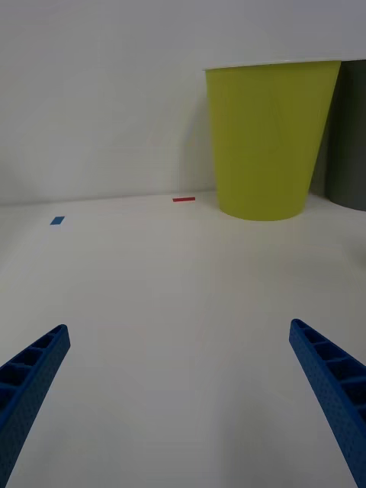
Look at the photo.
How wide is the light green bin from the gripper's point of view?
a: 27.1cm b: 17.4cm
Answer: b
